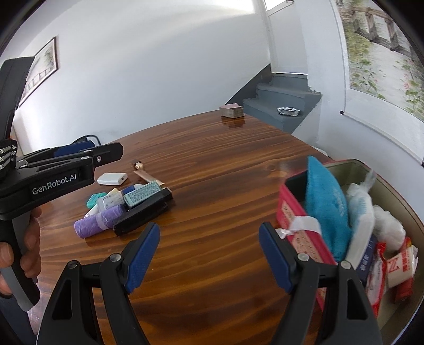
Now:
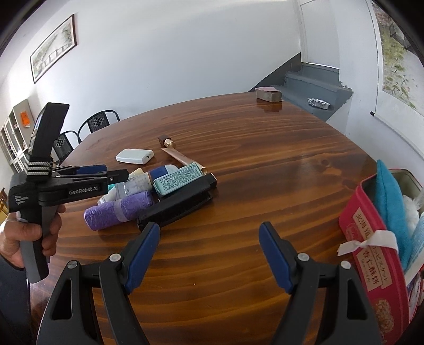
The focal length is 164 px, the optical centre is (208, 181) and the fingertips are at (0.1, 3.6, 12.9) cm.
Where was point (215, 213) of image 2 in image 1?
[170, 217]
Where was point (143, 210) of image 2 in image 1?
[117, 219]
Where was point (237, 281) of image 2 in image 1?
[185, 265]
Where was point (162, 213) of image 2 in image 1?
[129, 220]
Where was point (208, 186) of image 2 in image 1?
[162, 197]
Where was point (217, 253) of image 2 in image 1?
[170, 246]
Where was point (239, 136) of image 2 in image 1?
[197, 154]
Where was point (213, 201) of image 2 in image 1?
[170, 209]
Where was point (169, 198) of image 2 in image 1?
[135, 208]
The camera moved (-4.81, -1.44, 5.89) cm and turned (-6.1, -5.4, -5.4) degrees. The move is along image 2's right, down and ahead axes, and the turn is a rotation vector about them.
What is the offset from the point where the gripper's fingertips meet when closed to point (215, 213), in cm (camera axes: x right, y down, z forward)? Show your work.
Same point in image 1: (170, 217)
Lens distortion: small
With the camera's turn undone = (170, 217) rotated by (6.1, 5.4, 5.4) degrees = (184, 196)
Disparity in x = 184 - 215 = -31 px
Pixels from centre = 184 - 208 = -24 px
Depth = (focal length * move right - pixels from centre * move ahead) / disparity = (164 * (-4.81) - (-24) * 5.89) / (-31) = (-788.84 - (-141.36)) / (-31) = -647.48 / (-31) = 20.9 cm
Right of the camera = (x - centre x) * depth / focal length = (215 - 208) * 20.9 / 164 = 0.9 cm
Down from the camera = (y - centre y) * depth / focal length = (213 - 181) * 20.9 / 164 = 4.1 cm
From the fingertips = (right, down, depth) - fingertips = (0.9, 4.1, 20.9) - (0.1, 3.6, 12.9) = (0.8, 0.5, 8.0) cm
Between the fingers? no
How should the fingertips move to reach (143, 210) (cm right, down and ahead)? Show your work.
Same point in image 1: (117, 219)
Lens distortion: too large to triangulate
Estimated depth ~ 18.4 cm
Right of the camera ~ -7.9 cm
Down from the camera ~ 3.5 cm
From the fingertips = (right, down, depth) - fingertips = (-7.9, 3.5, 18.4) - (0.1, 3.6, 12.9) = (-8.0, -0.1, 5.5) cm
Between the fingers? no
